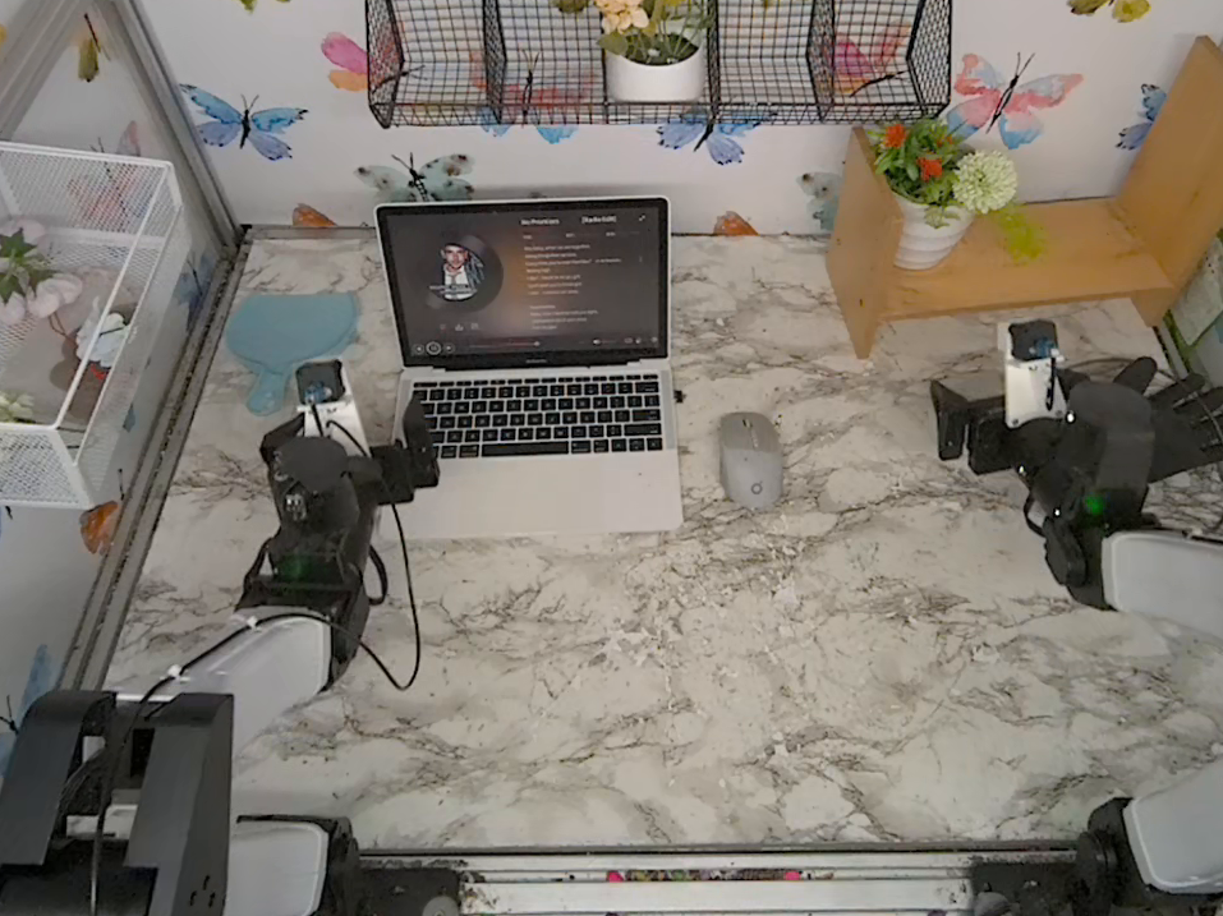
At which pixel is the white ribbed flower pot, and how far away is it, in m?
(925, 236), 1.020 m
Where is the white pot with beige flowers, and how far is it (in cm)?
(651, 38), 90.8 cm
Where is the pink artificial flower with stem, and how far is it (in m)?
(9, 267), 0.730 m
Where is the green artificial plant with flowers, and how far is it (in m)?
(922, 164), 0.974 m
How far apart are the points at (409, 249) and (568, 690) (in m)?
0.467
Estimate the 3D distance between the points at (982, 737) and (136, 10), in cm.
109.2
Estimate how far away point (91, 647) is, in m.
0.948
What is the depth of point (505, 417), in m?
1.048
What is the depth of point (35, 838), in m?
0.433
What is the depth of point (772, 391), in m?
1.082
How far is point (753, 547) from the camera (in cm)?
95.8
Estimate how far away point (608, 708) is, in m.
0.860
